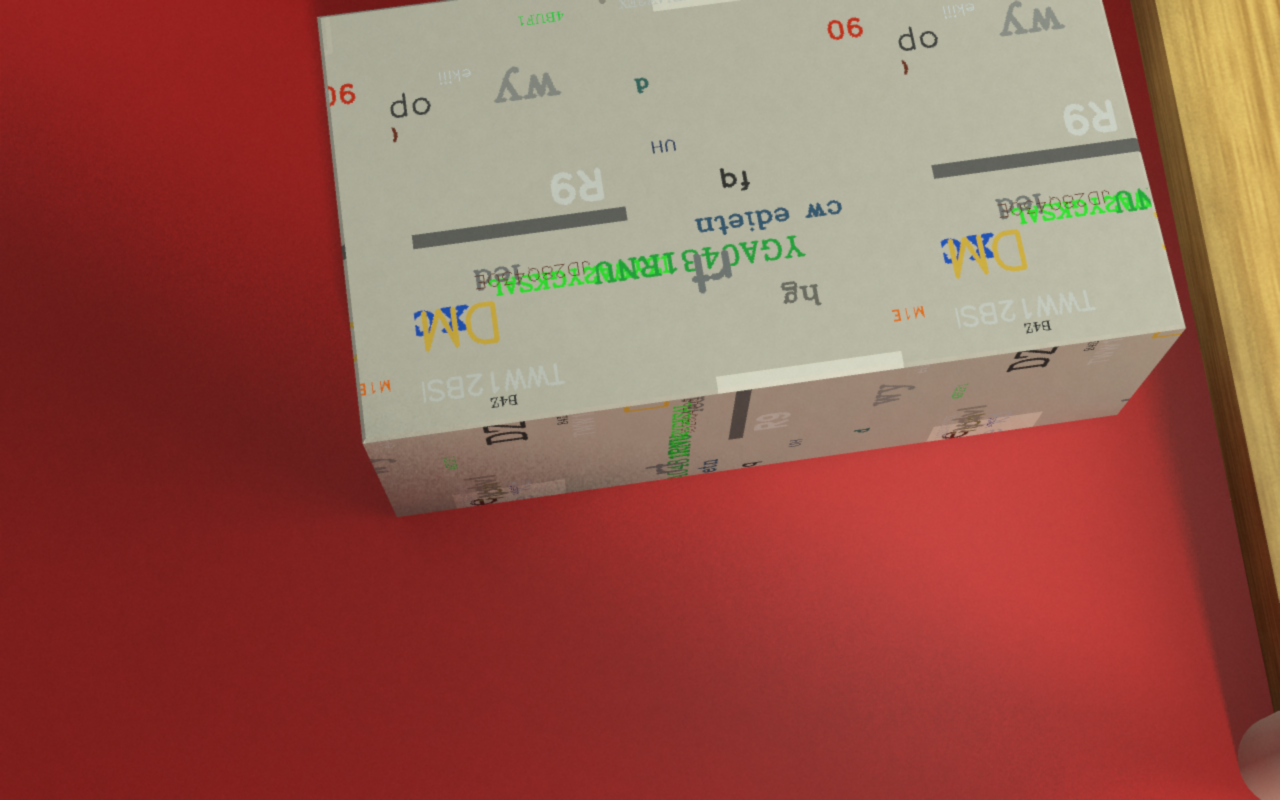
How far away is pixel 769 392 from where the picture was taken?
1.263 feet

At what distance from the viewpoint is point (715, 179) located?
395mm

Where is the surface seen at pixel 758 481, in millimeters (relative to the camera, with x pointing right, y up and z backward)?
(27, -19, -436)

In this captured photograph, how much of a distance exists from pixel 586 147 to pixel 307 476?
104 mm

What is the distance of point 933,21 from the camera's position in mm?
407

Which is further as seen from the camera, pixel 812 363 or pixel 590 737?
pixel 590 737

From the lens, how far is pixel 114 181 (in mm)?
459

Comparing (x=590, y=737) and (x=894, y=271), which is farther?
(x=590, y=737)

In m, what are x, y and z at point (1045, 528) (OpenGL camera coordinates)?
(0.093, -0.030, -0.433)

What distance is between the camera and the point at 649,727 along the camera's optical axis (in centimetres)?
41.8

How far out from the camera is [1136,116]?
46.6cm

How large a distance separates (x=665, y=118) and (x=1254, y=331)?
0.145m

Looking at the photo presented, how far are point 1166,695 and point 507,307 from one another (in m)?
0.172

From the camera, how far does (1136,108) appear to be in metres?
0.466

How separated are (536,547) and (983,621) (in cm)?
10.3

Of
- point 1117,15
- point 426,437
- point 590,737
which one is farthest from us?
point 1117,15

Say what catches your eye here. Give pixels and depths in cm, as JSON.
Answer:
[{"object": "box", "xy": [730, 233], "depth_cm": 39.1}]

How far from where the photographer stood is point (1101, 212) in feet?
1.289
